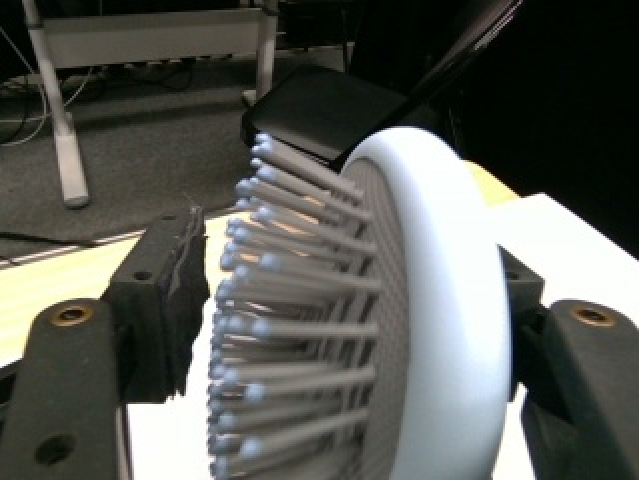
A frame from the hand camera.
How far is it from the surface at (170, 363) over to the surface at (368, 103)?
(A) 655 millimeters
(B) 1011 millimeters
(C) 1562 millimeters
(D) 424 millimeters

B

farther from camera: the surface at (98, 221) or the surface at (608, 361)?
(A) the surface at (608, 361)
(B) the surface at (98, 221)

B

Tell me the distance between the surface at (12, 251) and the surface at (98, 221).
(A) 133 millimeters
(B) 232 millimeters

B

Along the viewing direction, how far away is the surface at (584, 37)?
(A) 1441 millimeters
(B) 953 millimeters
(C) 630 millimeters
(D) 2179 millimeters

B

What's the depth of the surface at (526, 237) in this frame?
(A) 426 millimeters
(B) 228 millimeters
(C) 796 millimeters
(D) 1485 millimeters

A

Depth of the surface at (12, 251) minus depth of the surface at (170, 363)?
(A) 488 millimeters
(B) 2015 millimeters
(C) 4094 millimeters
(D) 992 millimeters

D

